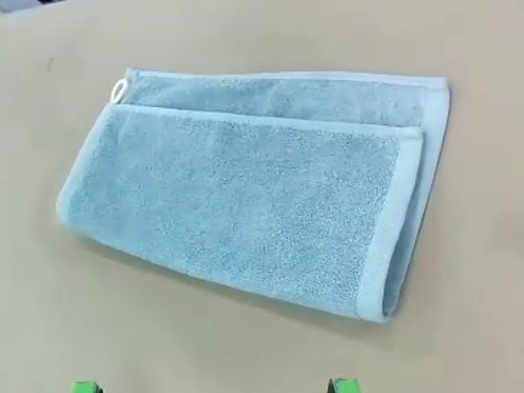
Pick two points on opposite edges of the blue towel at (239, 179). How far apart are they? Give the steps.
Actual span ≈ 14.6 cm
Endpoints: (216, 282), (254, 116)
Span in the image = sqrt((254 - 216)^2 + (282 - 116)^2) = 170 px
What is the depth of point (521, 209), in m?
0.297
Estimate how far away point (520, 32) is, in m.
0.301
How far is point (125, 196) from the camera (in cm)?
51.4
